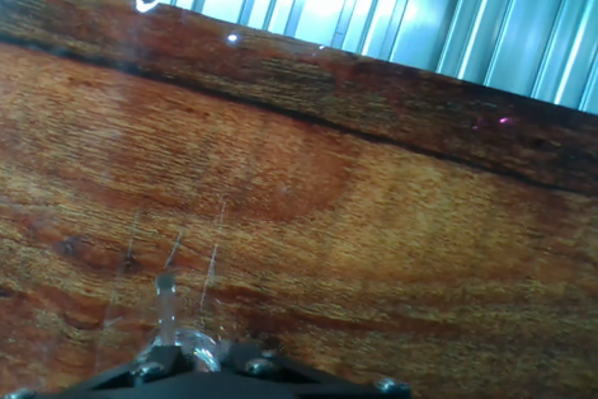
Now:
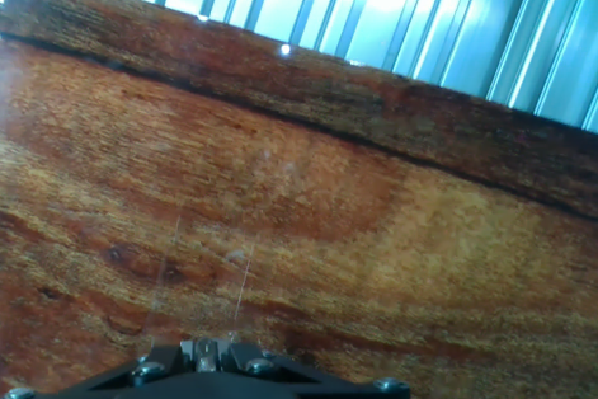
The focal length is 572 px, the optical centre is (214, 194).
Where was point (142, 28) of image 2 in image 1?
[87, 13]
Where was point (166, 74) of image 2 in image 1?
[114, 58]
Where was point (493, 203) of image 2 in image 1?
[447, 176]
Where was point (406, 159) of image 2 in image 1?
[360, 136]
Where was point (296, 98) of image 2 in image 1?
[247, 79]
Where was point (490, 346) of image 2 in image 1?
[454, 318]
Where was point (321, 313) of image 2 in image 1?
[283, 295]
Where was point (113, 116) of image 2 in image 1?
[60, 104]
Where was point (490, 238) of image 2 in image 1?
[447, 210]
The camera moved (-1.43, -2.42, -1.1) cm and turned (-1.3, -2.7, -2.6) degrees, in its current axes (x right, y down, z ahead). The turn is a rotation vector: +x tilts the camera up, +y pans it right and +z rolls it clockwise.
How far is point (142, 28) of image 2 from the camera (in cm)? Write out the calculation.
Match in image 1: (87, 13)
Lens distortion: small
Corrected for the turn = (87, 13) rotated by (1.3, 2.7, 2.6) degrees = (123, -5)
Shift in y = -5 - 28 = -33 px
Pixels from centre = -5 - 194 = -199 px
Depth = (focal length * move down - pixels from centre * move ahead) / shift = (572 * (-2.42) - (-199) * (-1.1)) / (-33) = (-1384.24 - 218.9) / (-33) = -1603.14 / (-33) = 48.6 cm
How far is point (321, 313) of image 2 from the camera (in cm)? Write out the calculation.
Match in image 1: (283, 295)
Lens distortion: small
Corrected for the turn = (283, 295) rotated by (1.3, 2.7, 2.6) degrees = (306, 286)
Shift in y = 286 - 313 = -27 px
Pixels from centre = 286 - 194 = 92 px
Depth = (focal length * move down - pixels from centre * move ahead) / shift = (572 * (-2.42) - 92 * (-1.1)) / (-27) = (-1384.24 - (-101.2)) / (-27) = -1283.04 / (-27) = 47.5 cm
